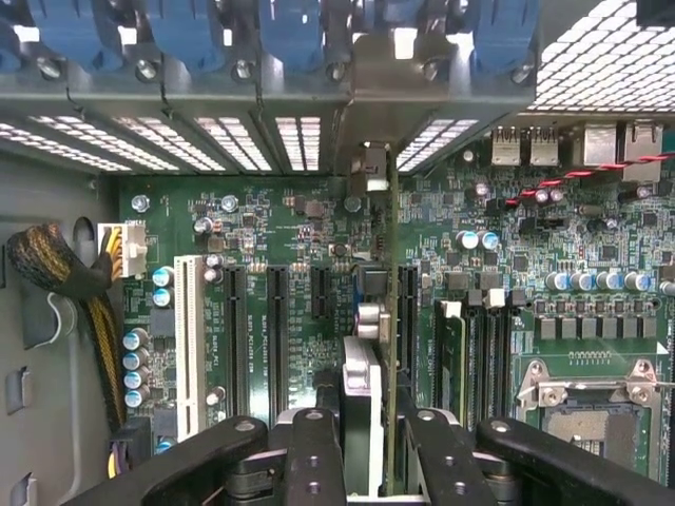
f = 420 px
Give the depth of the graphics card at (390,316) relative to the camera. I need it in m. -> around 0.129 m
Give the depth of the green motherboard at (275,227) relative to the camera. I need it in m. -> around 0.200 m
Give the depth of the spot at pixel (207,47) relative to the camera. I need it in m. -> around 0.081 m
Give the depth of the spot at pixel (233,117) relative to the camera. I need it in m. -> around 0.104 m
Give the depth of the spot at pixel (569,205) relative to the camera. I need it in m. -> around 0.205 m
